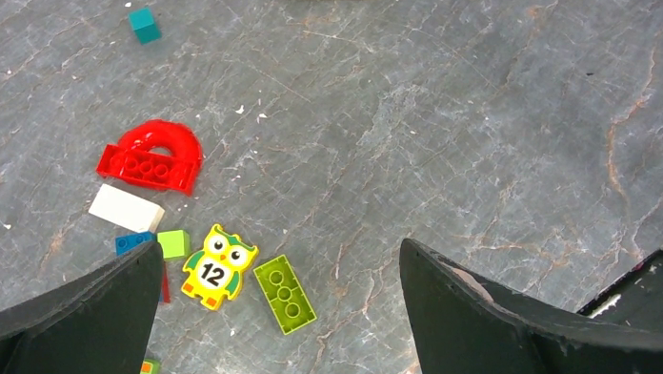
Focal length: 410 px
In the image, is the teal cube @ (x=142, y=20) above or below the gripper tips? above
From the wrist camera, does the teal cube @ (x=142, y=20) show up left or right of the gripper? left
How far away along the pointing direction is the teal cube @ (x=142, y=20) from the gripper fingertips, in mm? 361
